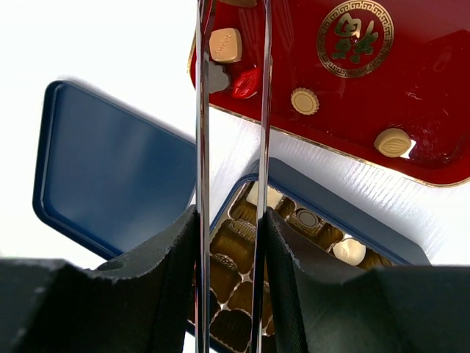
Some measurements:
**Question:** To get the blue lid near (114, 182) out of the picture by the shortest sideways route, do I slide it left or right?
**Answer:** left

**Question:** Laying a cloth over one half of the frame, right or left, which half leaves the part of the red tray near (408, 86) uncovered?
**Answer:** left

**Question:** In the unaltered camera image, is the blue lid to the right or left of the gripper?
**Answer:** left

